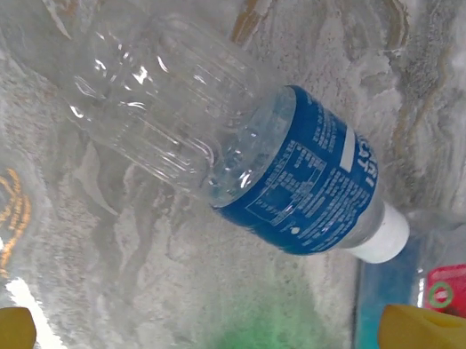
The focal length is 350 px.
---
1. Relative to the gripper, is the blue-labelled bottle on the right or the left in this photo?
left
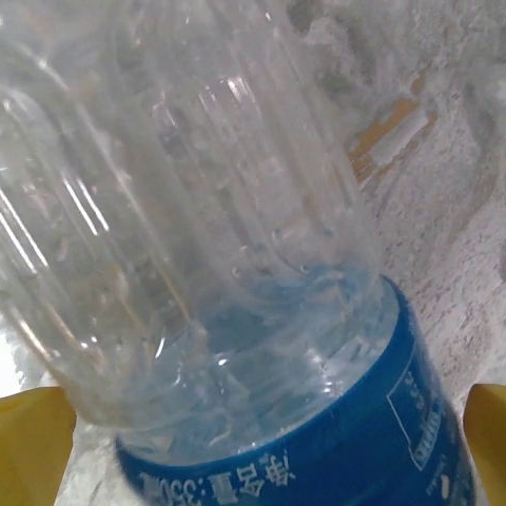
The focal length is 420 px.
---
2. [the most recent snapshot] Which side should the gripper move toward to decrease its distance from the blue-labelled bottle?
left
